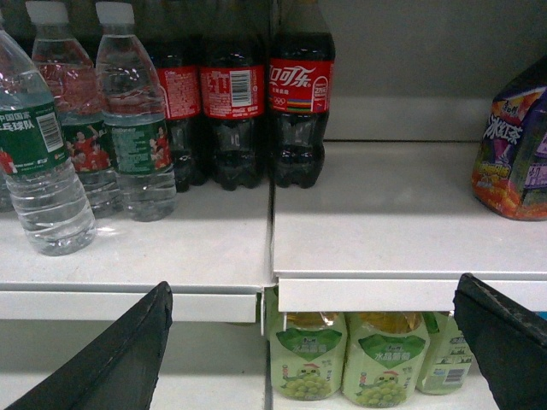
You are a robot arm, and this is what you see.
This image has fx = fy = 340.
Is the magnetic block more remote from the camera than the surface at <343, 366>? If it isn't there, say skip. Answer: skip
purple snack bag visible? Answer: yep
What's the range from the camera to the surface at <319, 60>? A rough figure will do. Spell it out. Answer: three hundred eighty-two millimetres
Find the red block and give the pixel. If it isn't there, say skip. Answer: skip
